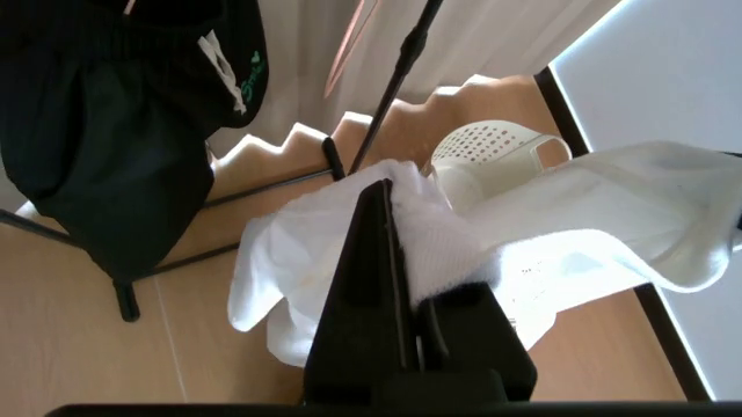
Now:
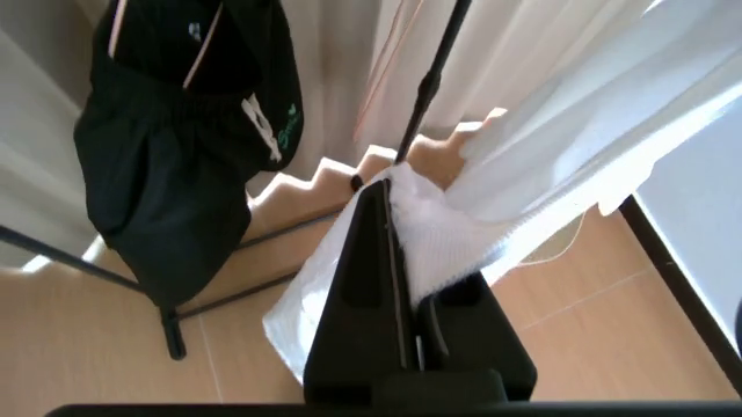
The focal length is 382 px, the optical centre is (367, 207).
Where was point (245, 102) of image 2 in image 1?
[202, 40]
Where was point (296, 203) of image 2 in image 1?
[264, 165]
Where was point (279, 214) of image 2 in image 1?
[246, 176]
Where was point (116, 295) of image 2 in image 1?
[62, 253]
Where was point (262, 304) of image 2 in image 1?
[222, 266]
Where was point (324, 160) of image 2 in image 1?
[296, 125]
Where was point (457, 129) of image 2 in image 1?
[434, 92]
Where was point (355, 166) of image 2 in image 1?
[330, 132]
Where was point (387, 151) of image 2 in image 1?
[365, 117]
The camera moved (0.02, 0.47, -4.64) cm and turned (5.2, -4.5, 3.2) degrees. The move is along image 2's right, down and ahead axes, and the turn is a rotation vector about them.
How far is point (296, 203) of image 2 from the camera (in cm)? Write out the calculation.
Match in image 1: (264, 165)
Lens distortion: small
With the camera's turn undone = (264, 165) rotated by (-5.2, 4.5, -3.2) degrees = (295, 205)
Shift in y = 205 - 203 = 2 px, too small to triangulate
Depth by eye ≈ 143.6 cm
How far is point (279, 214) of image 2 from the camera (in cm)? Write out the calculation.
Match in image 1: (246, 176)
Lens distortion: small
With the camera's turn undone = (246, 176) rotated by (-5.2, 4.5, -3.2) degrees = (278, 217)
Shift in y = 217 - 214 = 3 px, too small to triangulate
Depth by eye ≈ 141.1 cm
